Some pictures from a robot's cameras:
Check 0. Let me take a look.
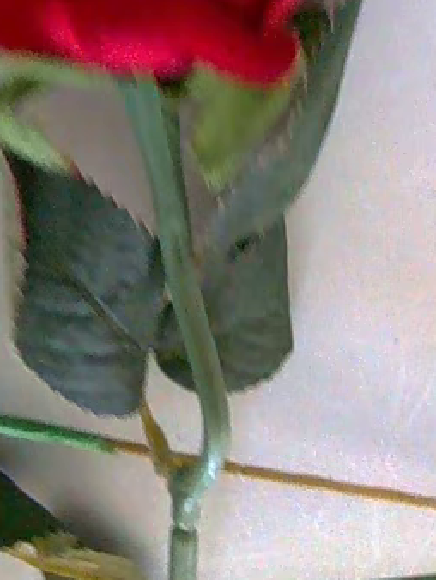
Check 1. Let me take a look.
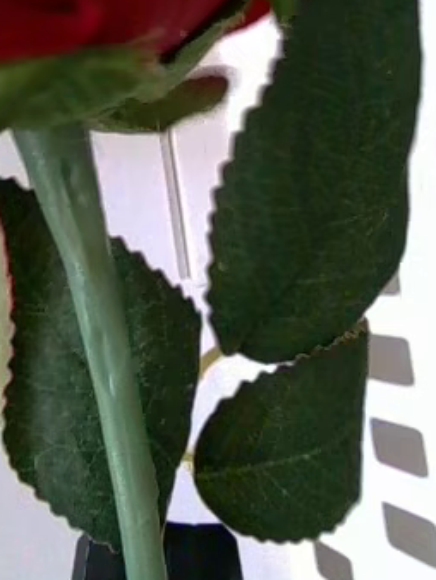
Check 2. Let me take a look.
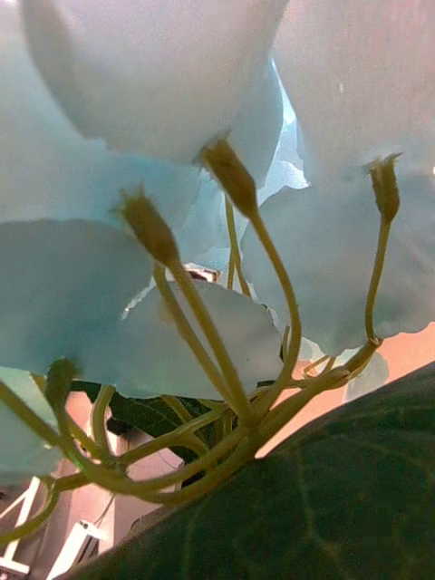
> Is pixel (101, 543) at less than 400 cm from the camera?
Yes.
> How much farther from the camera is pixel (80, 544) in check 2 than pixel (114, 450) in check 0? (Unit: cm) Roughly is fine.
193
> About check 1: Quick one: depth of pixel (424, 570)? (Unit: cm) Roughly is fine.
20
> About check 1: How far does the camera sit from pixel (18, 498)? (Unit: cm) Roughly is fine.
22
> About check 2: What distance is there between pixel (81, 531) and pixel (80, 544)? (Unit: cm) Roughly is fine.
8
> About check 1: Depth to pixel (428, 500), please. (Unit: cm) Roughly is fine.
20
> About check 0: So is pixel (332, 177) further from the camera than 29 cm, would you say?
No.
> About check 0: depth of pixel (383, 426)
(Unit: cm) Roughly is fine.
16
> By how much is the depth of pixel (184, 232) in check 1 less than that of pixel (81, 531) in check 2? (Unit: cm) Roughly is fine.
194
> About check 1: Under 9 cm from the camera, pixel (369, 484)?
No.
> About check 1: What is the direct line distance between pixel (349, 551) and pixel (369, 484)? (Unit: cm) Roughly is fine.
3
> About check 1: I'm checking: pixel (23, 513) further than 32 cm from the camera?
No.
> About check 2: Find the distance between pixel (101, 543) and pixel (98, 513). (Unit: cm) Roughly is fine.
24
